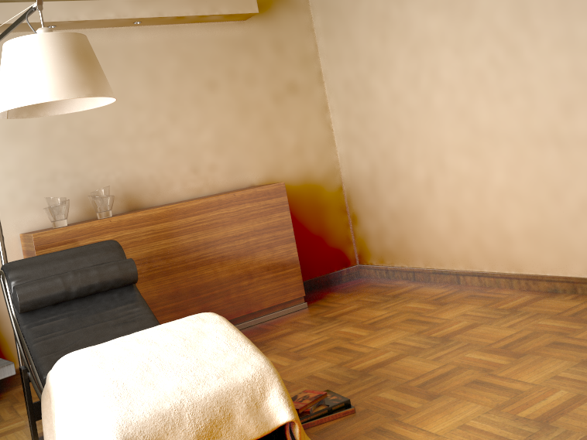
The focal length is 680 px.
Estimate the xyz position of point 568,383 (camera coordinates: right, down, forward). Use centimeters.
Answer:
(106, 63, 267)

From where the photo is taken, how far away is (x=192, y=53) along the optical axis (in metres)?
4.96

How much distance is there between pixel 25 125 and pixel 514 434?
3446 mm

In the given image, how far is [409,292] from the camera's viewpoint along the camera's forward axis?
4.73 m

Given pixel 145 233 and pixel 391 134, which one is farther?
pixel 391 134

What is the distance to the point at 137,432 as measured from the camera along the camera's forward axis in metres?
2.16

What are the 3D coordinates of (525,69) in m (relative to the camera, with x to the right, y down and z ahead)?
(1.33, -0.86, 3.80)

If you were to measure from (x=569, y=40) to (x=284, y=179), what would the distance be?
2476 millimetres

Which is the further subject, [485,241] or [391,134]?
[391,134]

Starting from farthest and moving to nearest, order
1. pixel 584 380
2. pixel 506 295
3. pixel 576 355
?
pixel 506 295
pixel 576 355
pixel 584 380

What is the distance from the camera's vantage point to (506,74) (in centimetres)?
392

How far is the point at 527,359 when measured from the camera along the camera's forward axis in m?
3.02

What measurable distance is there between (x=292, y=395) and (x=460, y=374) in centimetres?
75

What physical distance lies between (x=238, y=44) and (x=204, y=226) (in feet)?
5.00

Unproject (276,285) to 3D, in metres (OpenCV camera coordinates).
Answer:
(-0.12, 0.44, 4.78)

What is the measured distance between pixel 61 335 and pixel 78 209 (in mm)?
1489

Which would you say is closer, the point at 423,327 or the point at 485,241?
the point at 423,327

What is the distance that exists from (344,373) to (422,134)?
1.97 metres

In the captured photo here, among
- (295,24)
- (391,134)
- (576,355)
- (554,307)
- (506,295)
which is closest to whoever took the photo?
(576,355)

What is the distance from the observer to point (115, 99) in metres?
2.75

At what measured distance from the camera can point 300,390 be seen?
323 cm

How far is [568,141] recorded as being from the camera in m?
3.67

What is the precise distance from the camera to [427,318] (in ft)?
13.1
